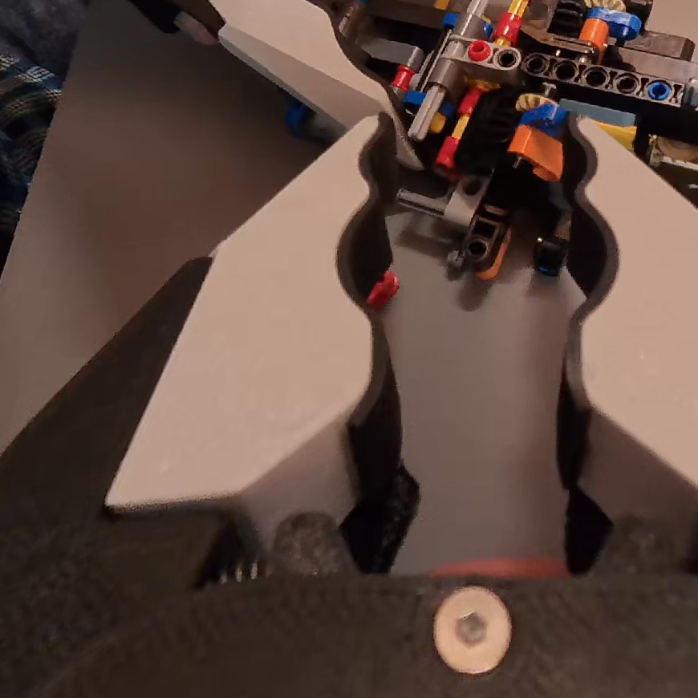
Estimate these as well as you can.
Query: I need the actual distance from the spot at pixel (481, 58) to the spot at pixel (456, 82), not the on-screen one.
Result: 0.4 inches
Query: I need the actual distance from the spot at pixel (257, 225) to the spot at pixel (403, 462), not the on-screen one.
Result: 3.6 inches
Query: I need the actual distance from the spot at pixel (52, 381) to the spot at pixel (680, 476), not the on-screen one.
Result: 7.5 inches
